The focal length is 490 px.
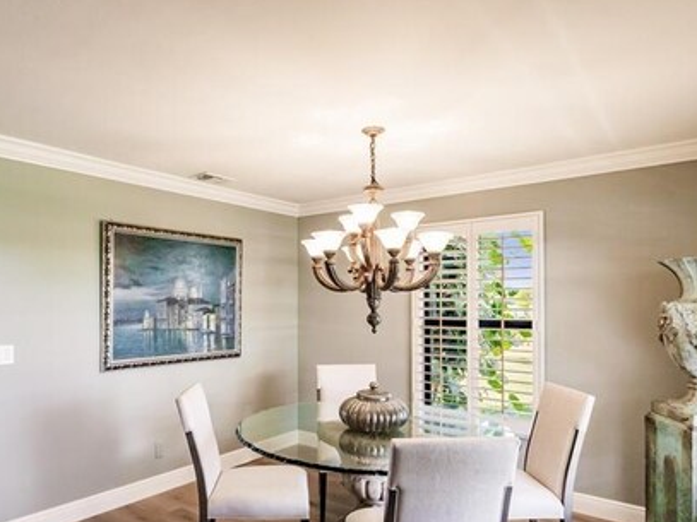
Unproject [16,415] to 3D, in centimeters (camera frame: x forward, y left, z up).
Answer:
(272, 205, -95)

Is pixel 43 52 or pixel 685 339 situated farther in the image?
pixel 685 339

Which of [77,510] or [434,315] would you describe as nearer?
[77,510]

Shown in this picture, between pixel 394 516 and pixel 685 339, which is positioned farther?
pixel 685 339

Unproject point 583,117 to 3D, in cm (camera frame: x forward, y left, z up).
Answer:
(280, -120, 74)

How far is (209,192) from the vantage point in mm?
4006

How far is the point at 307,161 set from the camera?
342cm

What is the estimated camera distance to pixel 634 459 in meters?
3.30

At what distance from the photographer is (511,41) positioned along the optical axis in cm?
199

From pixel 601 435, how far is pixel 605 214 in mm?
1476

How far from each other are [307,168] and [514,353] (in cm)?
203

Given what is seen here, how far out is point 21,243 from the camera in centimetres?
283

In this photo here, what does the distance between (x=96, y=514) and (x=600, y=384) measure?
3529 mm

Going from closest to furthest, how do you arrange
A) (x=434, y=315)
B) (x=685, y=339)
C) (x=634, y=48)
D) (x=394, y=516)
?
(x=394, y=516) < (x=634, y=48) < (x=685, y=339) < (x=434, y=315)

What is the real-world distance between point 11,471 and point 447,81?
3244 millimetres

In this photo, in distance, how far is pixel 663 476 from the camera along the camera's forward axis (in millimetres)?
2825

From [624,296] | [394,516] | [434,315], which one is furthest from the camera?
[434,315]

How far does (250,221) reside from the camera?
4444 mm

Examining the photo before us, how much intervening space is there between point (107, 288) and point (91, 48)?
72.7 inches

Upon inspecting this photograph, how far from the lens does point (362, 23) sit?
1.80 meters

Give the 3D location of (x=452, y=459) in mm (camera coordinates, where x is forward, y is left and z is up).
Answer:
(1787, -372, -731)

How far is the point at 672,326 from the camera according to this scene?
2801 mm

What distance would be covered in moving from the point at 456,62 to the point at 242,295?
279 cm
